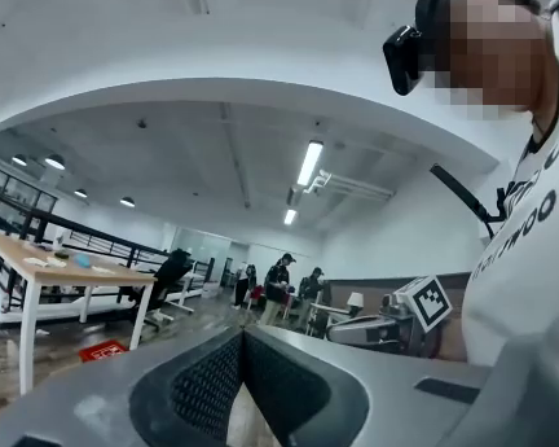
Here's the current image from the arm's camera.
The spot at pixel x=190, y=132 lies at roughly 11 feet from the camera.
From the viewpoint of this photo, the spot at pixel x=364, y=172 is 11 feet away.
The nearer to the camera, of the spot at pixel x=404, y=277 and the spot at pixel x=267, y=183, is the spot at pixel x=404, y=277.
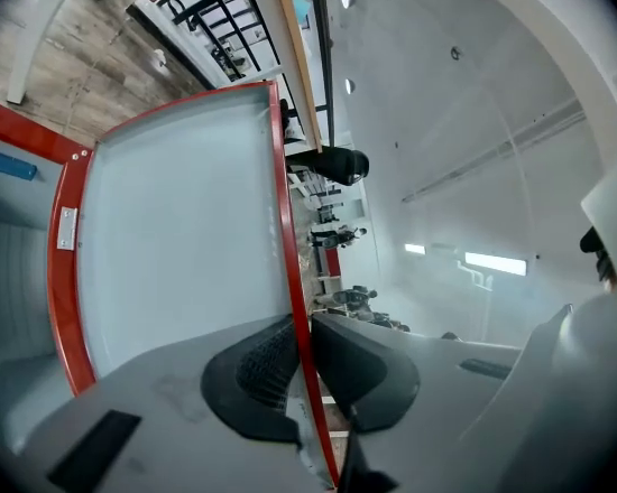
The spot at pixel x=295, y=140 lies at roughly 4 feet from the camera.
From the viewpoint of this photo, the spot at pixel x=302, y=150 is 3 feet away.
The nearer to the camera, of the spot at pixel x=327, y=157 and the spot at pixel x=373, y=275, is the spot at pixel x=327, y=157.
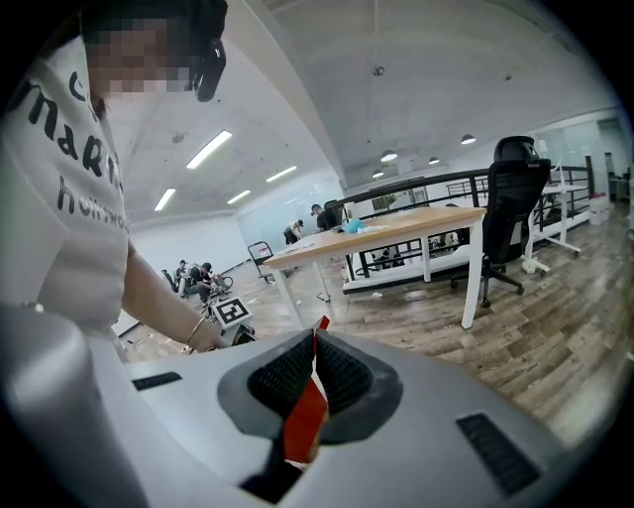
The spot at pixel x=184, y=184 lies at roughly 12 feet from the camera.
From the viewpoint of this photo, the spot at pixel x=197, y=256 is 16 feet away.
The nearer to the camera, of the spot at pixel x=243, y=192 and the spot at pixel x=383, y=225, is the spot at pixel x=383, y=225.
